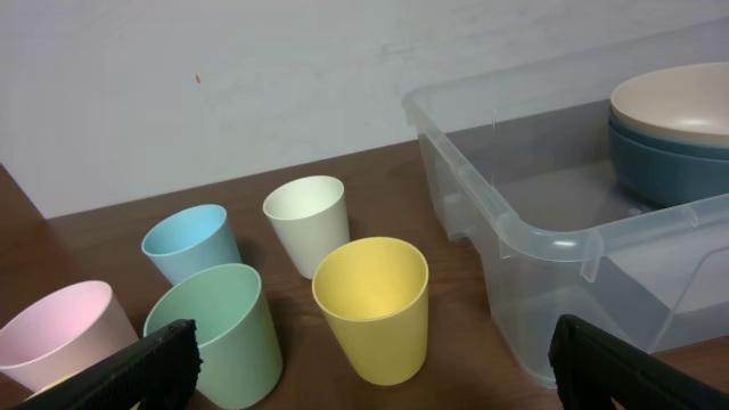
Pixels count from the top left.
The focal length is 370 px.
The distance from the camera to the point at [502, 82] is 15.0 in.
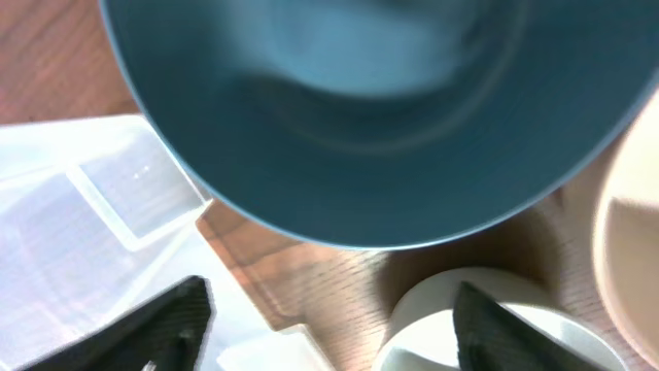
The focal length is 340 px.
The distance from the camera to the point at [262, 305] is 9.1 in.
